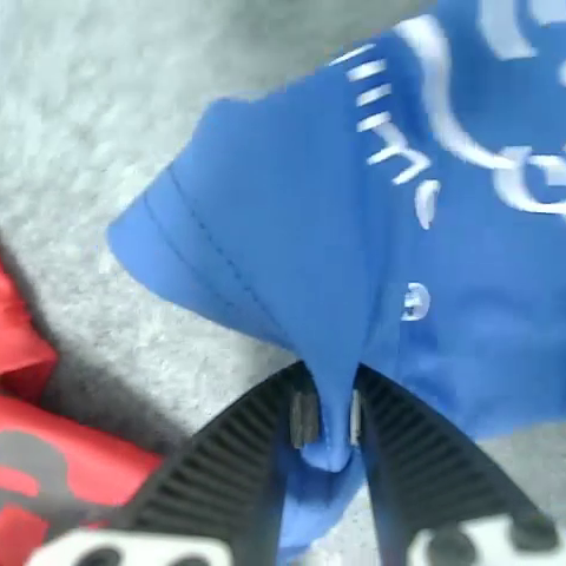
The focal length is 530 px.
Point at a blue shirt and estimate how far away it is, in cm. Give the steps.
Location: (480, 236)
Endpoints: (383, 33), (557, 418)
Size in pixels = √((557 - 383)² + (418 - 33)²) = 422 px
Real size ≈ 14.1 cm
Depth = focal length × real size / size in pixels = 530 × 14.1 / 422 = 17.7 cm
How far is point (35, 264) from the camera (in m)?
0.176
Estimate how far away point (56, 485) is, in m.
0.183
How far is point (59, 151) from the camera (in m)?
0.162
